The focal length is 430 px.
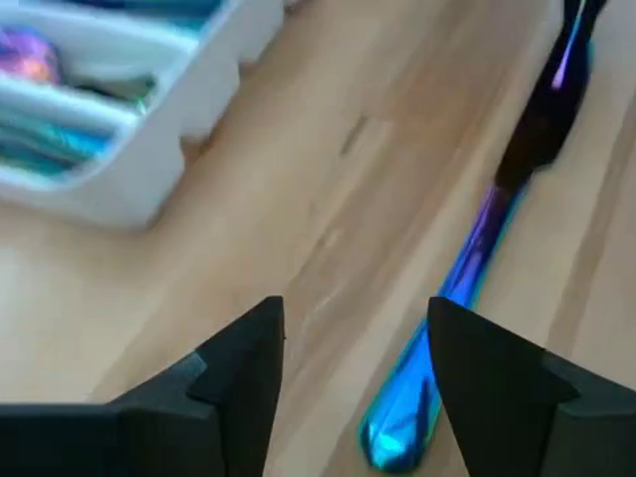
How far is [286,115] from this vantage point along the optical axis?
0.22 meters

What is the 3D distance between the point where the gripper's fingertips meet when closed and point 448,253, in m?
0.06

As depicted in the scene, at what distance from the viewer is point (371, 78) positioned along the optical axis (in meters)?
0.22

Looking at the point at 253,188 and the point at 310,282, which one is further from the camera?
the point at 253,188

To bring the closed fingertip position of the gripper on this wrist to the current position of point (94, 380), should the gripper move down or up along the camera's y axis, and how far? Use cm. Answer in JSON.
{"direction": "down", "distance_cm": 3.3}

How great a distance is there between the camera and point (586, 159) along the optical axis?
0.559 ft

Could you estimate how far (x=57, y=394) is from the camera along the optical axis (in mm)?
158

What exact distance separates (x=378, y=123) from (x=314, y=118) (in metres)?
0.03

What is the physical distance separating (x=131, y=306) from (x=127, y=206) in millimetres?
41

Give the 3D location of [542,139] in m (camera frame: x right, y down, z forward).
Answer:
(0.093, -0.041, 0.177)

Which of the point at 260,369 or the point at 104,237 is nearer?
the point at 260,369

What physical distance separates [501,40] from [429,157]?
0.285 ft

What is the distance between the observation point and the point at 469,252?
15.7 cm

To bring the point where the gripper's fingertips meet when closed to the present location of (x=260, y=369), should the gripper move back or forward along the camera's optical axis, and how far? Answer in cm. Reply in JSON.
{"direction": "back", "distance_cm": 3.1}

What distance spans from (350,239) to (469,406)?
0.10m

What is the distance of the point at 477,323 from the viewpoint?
8.7 centimetres

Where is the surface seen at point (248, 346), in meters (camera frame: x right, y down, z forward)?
(-0.012, 0.019, 0.076)

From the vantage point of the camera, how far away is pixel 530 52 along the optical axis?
0.21 meters

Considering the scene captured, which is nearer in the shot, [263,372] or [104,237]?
[263,372]

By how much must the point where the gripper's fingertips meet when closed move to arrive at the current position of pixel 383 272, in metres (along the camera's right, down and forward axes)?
(0.014, -0.008, 0.051)

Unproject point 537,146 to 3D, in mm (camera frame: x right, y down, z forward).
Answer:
(90, -38, 176)

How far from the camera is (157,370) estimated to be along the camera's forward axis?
156 mm

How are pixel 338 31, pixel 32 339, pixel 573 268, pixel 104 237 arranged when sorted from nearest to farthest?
pixel 573 268 → pixel 32 339 → pixel 104 237 → pixel 338 31

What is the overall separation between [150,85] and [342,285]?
0.547 feet

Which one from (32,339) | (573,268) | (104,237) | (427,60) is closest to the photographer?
(573,268)

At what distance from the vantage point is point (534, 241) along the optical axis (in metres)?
0.15

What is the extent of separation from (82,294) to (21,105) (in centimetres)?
11.3
